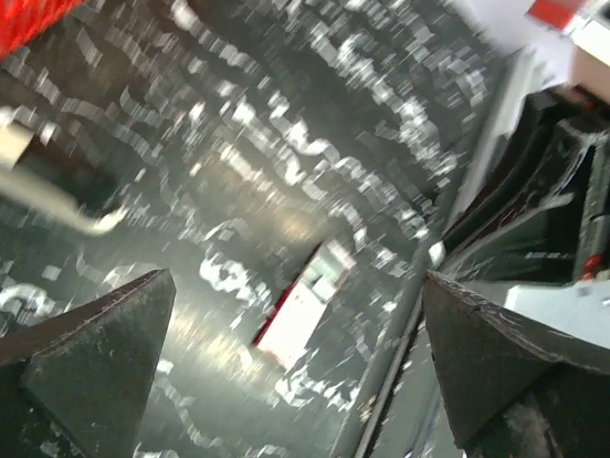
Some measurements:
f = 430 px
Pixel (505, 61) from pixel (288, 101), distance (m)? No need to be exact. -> 0.45 m.
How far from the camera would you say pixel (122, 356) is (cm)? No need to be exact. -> 11 cm.
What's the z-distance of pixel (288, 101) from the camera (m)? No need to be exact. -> 0.46 m.
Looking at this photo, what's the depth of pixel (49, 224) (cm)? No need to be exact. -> 32 cm.
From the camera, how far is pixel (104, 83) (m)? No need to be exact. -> 0.36 m.
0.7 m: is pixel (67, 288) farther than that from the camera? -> No.
